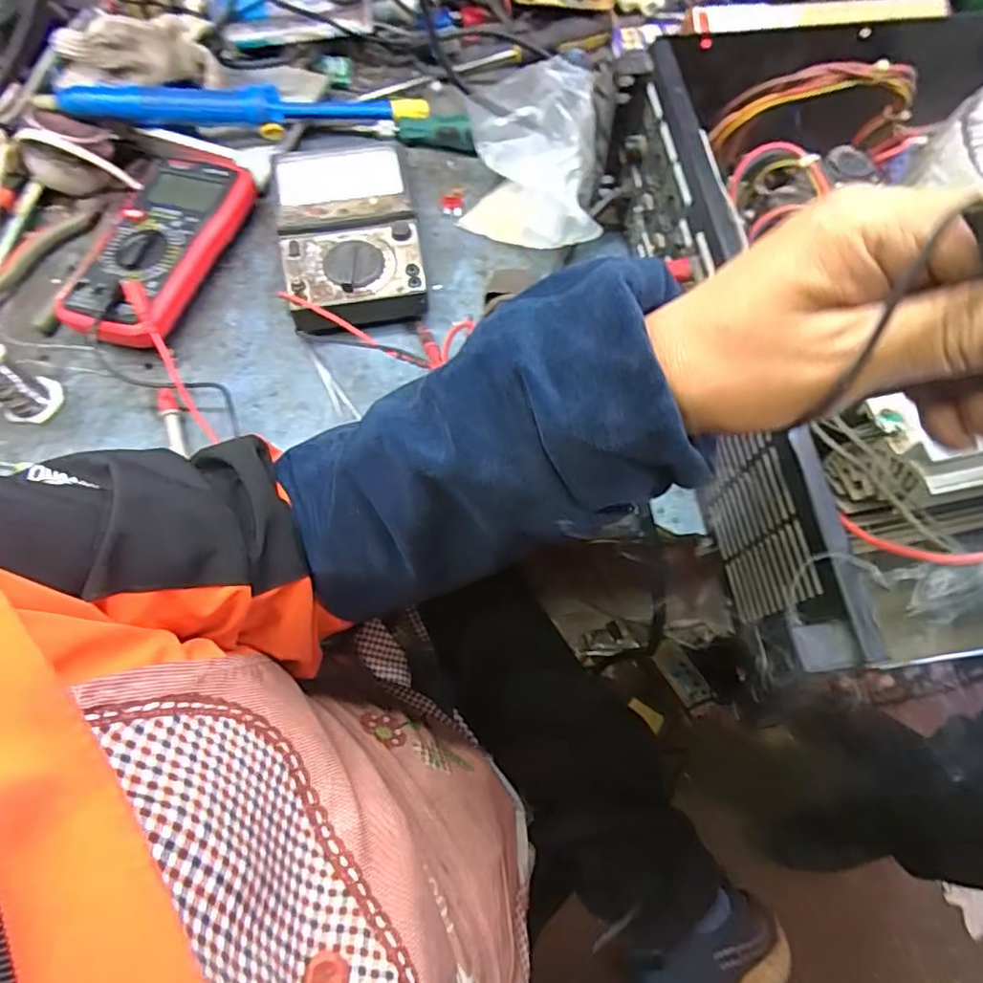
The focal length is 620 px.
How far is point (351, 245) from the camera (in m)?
0.49
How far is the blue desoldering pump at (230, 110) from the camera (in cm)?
55.1
